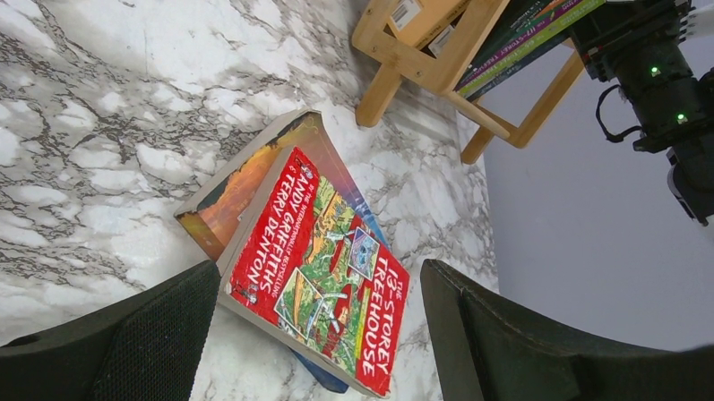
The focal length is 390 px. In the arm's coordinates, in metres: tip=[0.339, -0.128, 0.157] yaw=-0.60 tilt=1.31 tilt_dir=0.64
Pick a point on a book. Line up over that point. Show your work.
Book: at (313, 281)
Where the gripper would land: (139, 290)
Offset right in the image ≈ 0.111 m
Offset up in the image ≈ 0.012 m
Image right, in the arm's axes = (cos(yaw), sin(yaw)) = (cos(-0.60), sin(-0.60)) = (0.825, -0.565)
Image up, in the arm's axes = (-sin(yaw), cos(yaw)) = (0.565, 0.825)
Move = offset right × image right + offset up × image up = 0.111 × (0.825, -0.565) + 0.012 × (0.565, 0.825) = (0.098, -0.053) m
Target = tip + move = (0.339, -0.128) + (0.098, -0.053) = (0.437, -0.181) m
Distance to move = √(0.098² + (-0.053)²) = 0.111 m
Lined up already (within 0.02 m)? 0.111 ≥ 0.02, so no
